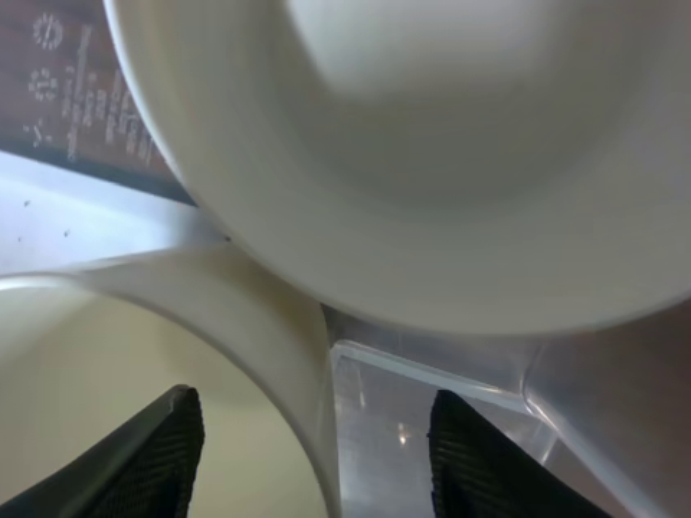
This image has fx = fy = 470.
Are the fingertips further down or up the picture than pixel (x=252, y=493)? Up.
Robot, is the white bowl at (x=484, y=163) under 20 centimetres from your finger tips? Yes.
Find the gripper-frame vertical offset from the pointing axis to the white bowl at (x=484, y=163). Up: 4.4 centimetres.
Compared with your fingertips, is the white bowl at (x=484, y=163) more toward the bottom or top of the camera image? Top.
